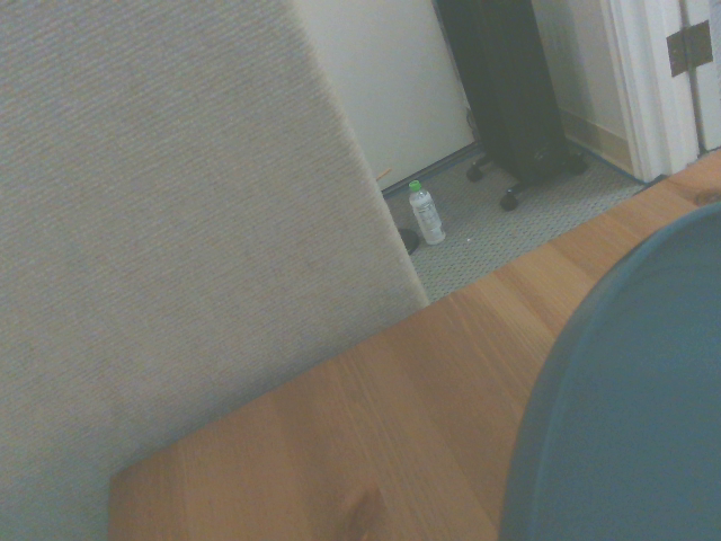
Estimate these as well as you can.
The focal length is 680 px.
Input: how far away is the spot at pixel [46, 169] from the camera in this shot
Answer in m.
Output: 0.413m
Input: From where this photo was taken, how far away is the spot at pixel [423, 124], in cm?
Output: 236.8cm
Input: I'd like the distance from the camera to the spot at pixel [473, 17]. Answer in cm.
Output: 180.8cm
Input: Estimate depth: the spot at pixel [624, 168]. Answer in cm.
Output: 201.4cm
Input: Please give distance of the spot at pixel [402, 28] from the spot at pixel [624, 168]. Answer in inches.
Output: 32.0in
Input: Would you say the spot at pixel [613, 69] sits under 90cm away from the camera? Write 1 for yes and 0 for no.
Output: 0
